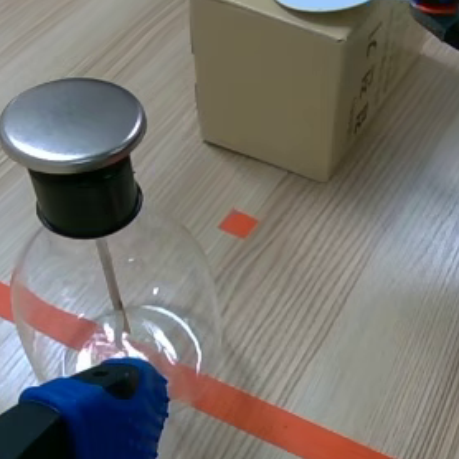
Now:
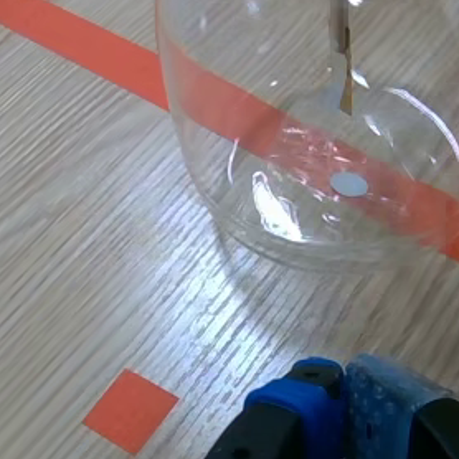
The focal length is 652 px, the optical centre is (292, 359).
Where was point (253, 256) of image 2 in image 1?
hidden
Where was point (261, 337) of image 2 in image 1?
out of view
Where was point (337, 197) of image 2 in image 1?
hidden
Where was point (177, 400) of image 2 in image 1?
out of view
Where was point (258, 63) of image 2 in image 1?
[77, 291]
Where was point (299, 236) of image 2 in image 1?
hidden
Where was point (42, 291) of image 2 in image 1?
out of view
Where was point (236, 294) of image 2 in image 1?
hidden
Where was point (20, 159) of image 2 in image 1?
out of view
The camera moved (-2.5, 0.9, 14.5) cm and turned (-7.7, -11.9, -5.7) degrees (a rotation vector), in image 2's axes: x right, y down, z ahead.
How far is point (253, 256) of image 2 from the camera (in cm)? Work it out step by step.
Same point in image 1: hidden, so can't triangulate
Depth by eye ≈ 19.8 cm
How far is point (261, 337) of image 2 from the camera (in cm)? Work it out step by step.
Same point in image 1: out of view, so can't triangulate
Depth by eye ≈ 18.6 cm
